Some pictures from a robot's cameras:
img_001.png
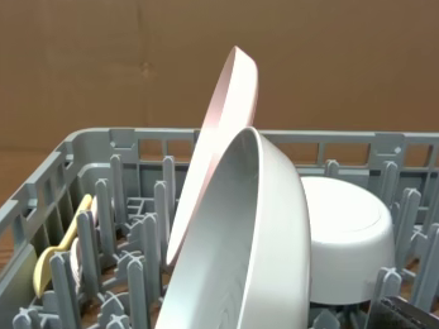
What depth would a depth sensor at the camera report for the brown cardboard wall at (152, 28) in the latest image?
approx. 56.8 cm
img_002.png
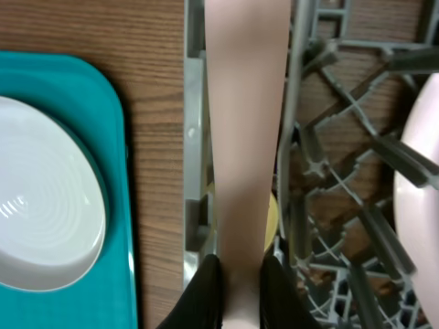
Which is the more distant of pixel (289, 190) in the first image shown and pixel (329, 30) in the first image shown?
pixel (329, 30) in the first image shown
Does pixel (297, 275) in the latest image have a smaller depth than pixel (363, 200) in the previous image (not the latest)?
yes
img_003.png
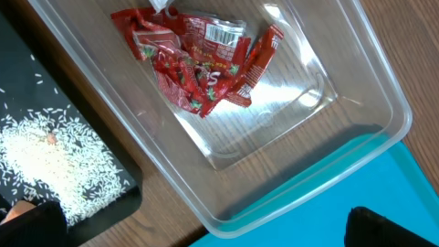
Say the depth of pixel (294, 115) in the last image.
approx. 32.8 cm
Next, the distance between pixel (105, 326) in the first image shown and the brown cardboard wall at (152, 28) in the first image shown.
approx. 40.8 cm
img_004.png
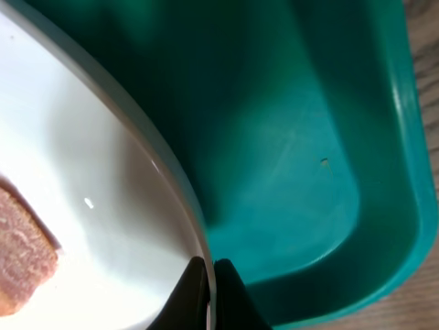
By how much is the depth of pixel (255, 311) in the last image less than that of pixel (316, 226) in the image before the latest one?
30.4 cm
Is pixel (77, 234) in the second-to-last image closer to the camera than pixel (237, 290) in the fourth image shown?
no
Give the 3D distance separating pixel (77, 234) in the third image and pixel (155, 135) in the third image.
approx. 14.5 cm
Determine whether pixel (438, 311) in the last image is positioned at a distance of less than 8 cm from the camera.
no
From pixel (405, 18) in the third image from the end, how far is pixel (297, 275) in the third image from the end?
approx. 20.4 cm
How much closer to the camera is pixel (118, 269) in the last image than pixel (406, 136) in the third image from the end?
6.4 cm
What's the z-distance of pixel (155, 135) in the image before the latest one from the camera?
approx. 32.5 cm
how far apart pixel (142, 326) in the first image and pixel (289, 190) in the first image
approx. 19.2 cm
